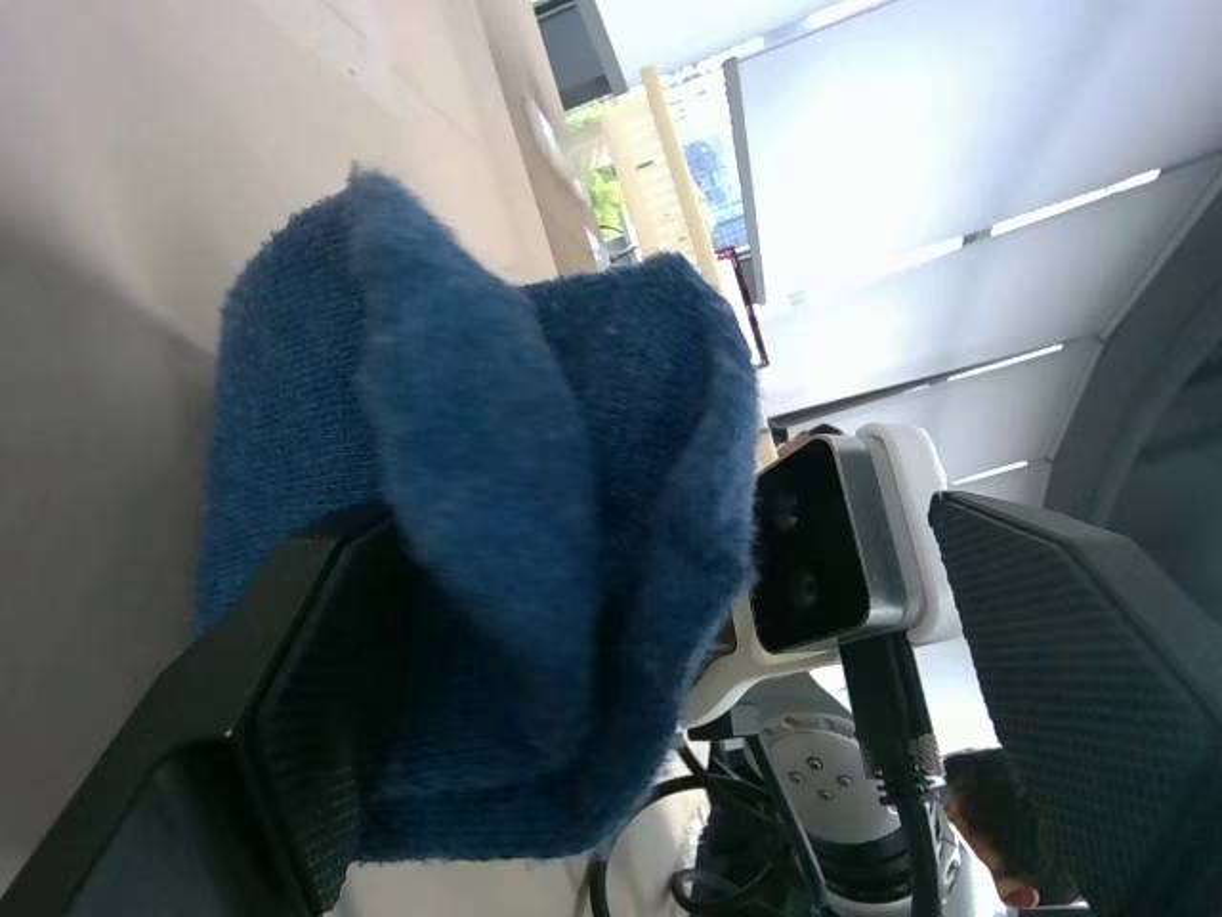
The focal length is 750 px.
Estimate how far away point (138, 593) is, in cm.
10.5
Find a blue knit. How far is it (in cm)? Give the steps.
Pixel: (554, 434)
Opposite edges: (448, 856), (500, 281)
Apparent size = √((500 − 448)² + (856 − 281)²) = 577 px
Real size ≈ 7.1 cm
Depth = focal length × real size / apparent size = 750 × 7.1 / 577 = 9.2 cm
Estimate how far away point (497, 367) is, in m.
0.086
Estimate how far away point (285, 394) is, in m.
0.102
